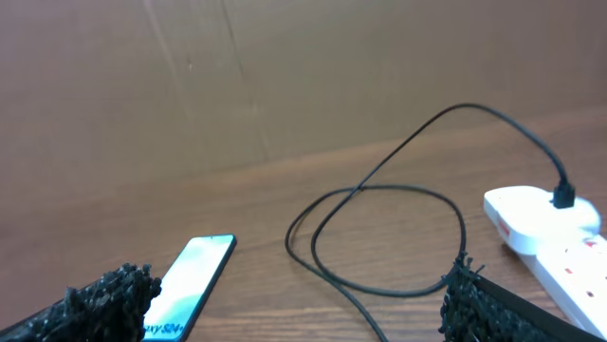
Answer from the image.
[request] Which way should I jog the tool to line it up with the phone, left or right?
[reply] left
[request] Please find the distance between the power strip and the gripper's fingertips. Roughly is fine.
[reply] 11 in
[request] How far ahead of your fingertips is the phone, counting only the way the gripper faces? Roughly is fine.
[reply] 9 in
